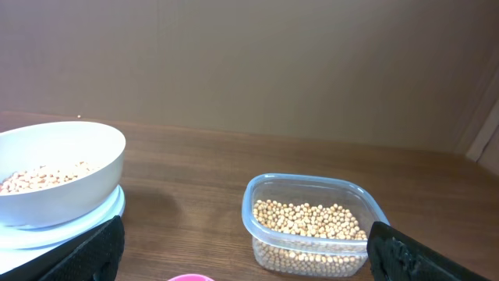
By how much, and which way, is the bowl near (54, 144) off to the side of the gripper?
1) left 27 cm
2) right 27 cm
1) left 27 cm
How far ahead of your fingertips is the bowl near (54, 144), counting only the way the gripper faces?
1) 35 cm
2) 25 cm
2) 25 cm
